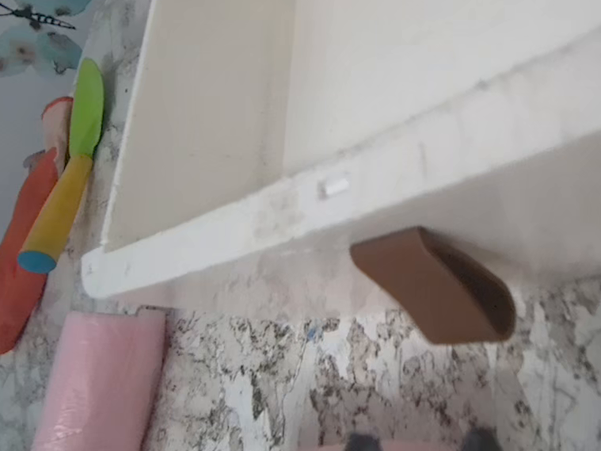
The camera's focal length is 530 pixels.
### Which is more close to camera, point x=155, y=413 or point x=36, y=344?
point x=155, y=413

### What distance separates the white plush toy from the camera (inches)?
Not in this picture

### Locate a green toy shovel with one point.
x=86, y=110

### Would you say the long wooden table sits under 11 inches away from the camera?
Not in frame

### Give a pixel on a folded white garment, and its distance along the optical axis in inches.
Not in this picture

